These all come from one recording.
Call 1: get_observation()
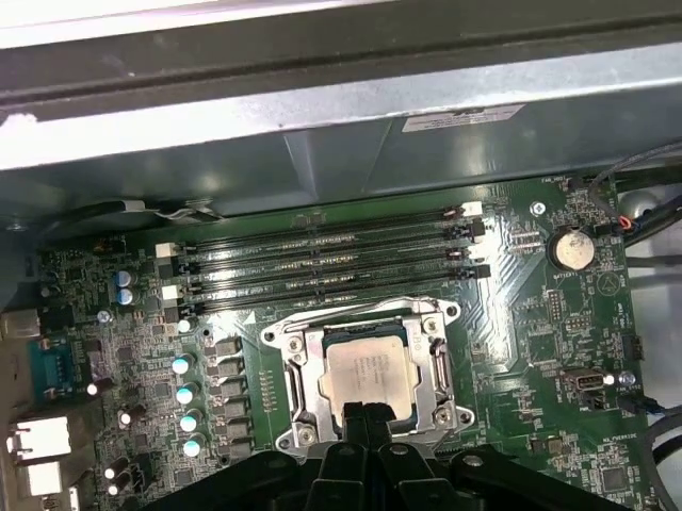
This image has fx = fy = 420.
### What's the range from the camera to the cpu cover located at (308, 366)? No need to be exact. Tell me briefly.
About 21 centimetres.

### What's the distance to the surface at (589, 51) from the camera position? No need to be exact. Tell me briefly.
Somewhere near 7 centimetres.

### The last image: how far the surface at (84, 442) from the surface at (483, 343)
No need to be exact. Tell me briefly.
I get 20 centimetres.

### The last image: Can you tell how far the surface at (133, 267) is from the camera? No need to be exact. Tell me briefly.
Maybe 22 centimetres.

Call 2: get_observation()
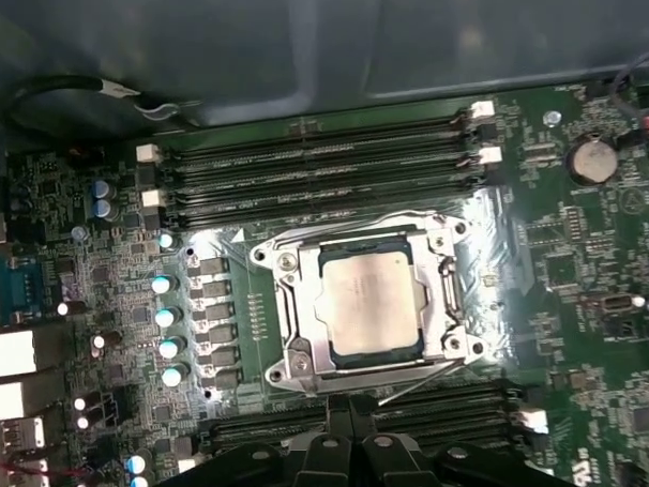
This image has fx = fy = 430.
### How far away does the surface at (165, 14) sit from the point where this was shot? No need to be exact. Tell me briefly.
12 centimetres or so.

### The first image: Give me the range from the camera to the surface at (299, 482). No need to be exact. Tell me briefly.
Estimated at 11 centimetres.

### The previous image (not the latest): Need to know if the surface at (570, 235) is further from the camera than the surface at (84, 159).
yes

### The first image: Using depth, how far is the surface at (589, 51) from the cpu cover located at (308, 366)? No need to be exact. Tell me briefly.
18 centimetres or so.

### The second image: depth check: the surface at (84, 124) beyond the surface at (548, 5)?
yes

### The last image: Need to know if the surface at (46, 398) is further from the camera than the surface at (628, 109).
no

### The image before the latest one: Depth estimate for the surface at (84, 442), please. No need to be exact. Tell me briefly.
I'd estimate 20 centimetres.

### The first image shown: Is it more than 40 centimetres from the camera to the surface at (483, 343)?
no

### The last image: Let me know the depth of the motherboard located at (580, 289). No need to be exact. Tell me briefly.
Looks like 20 centimetres.

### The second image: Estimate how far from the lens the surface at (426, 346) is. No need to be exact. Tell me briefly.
I'd say 19 centimetres.

